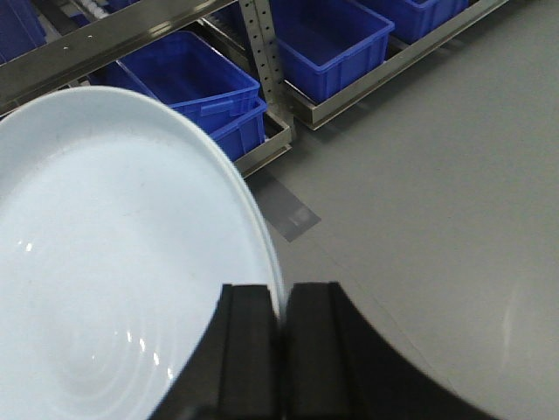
In this picture, how far from the camera is the surface at (119, 307)? (Unit: cm) about 15.5 centimeters
Is the surface at (394, 89) less than 200 centimeters from the camera? yes
Which has the larger distance to the camera, the surface at (51, 377) or the surface at (515, 234)? the surface at (515, 234)
What's the range from the camera to the surface at (149, 402)? (Unit: cm) about 14.2 centimeters
farther from camera: the surface at (459, 84) than the surface at (230, 219)? yes
Find the real distance, not the image one, between the surface at (51, 377) and the surface at (230, 219). (Unit: cm) about 8.7 centimeters
